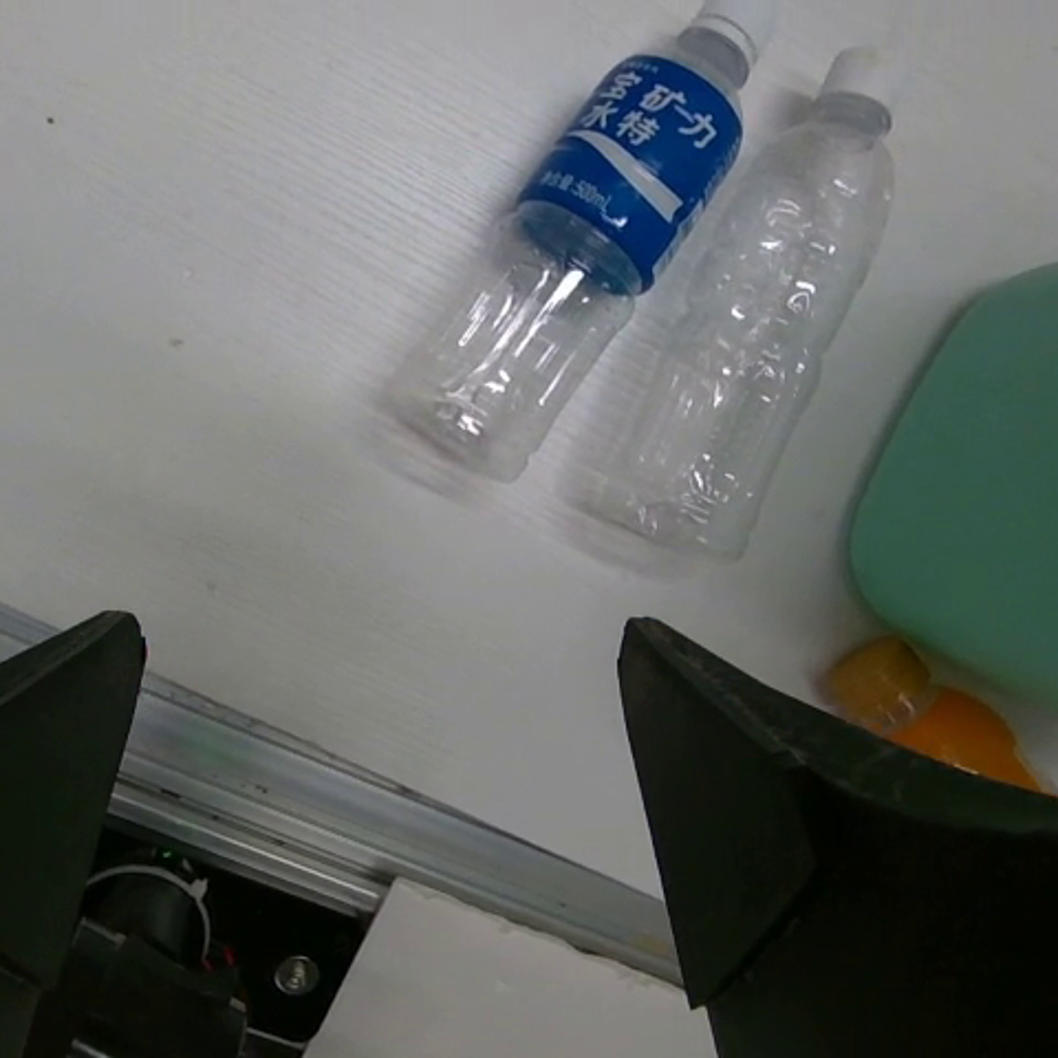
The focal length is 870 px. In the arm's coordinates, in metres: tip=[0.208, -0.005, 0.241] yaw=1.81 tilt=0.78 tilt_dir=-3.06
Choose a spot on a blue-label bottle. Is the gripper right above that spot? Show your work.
Blue-label bottle: at (622, 188)
Where the gripper would land: (317, 511)
Offset right in the image: about 0.109 m
Offset up in the image: about 0.122 m
Image right, in the arm's axes = (cos(yaw), sin(yaw)) = (cos(1.81), sin(1.81)) = (-0.237, 0.972)
Image up, in the arm's axes = (-sin(yaw), cos(yaw)) = (-0.972, -0.237)
Move = offset right * image right + offset up * image up = 0.109 * (-0.237, 0.972) + 0.122 * (-0.972, -0.237) = (-0.144, 0.077) m
Goal = tip + move = (0.208, -0.005) + (-0.144, 0.077) = (0.064, 0.072) m
Length of the move = sqrt((-0.144)^2 + 0.077^2) = 0.163 m
Lined up (within 0.02 m)? 0.163 >= 0.02, so no
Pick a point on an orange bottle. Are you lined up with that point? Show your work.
Orange bottle: at (887, 693)
Where the gripper would land: (317, 511)
Offset right in the image: about 0.251 m
Offset up in the image: about -0.082 m
Image right, in the arm's axes = (cos(yaw), sin(yaw)) = (cos(1.81), sin(1.81)) = (-0.237, 0.972)
Image up, in the arm's axes = (-sin(yaw), cos(yaw)) = (-0.972, -0.237)
Move = offset right * image right + offset up * image up = 0.251 * (-0.237, 0.972) + (-0.082) * (-0.972, -0.237) = (0.020, 0.263) m
Goal = tip + move = (0.208, -0.005) + (0.020, 0.263) = (0.228, 0.258) m
Length of the move = sqrt(0.020^2 + 0.263^2) = 0.264 m
Lined up (within 0.02 m)? 0.264 >= 0.02, so no
